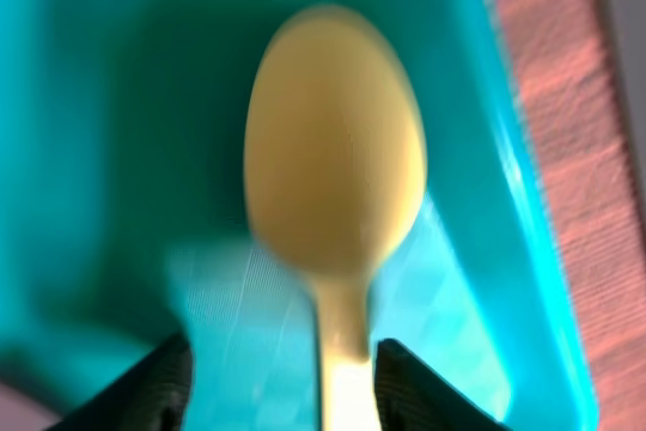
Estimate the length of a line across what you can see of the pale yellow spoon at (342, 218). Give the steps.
Physical size ≈ 3.1 cm
Edges: (250, 218), (414, 218)
Apparent size = 414 − 250 = 164 px
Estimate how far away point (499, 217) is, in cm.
7.7
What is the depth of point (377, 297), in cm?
9.7
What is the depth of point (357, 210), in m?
0.069
